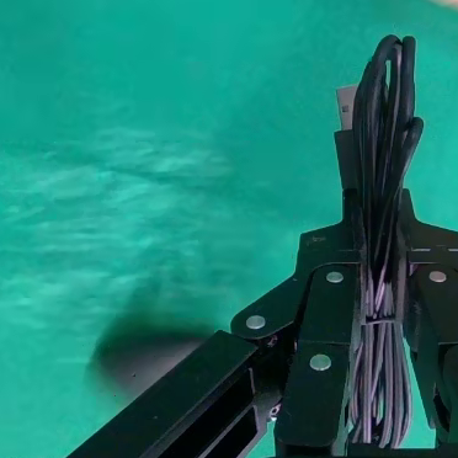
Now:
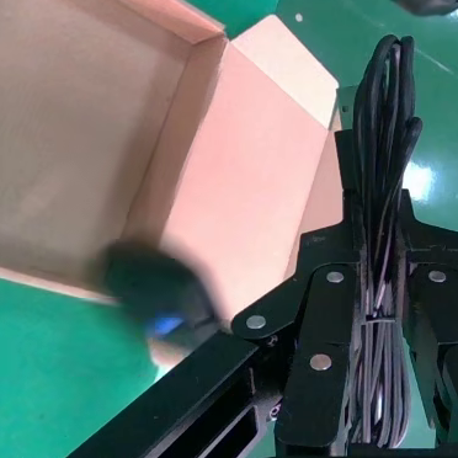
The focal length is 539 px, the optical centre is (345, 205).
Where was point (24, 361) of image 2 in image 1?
out of view
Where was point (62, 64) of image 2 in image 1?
out of view
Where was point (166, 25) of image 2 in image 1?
out of view
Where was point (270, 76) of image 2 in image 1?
out of view
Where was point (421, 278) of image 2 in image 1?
on the gripper
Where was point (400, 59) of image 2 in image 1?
moved
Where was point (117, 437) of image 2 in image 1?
on the gripper
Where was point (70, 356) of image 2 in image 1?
out of view
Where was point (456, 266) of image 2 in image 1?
on the gripper
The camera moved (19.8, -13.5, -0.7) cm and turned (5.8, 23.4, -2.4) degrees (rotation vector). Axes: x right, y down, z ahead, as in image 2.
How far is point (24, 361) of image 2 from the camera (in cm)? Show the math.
In image 1: out of view, so can't triangulate
Depth ≈ 40.3 cm
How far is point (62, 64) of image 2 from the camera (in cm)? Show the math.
In image 1: out of view, so can't triangulate
Depth ≈ 40.7 cm
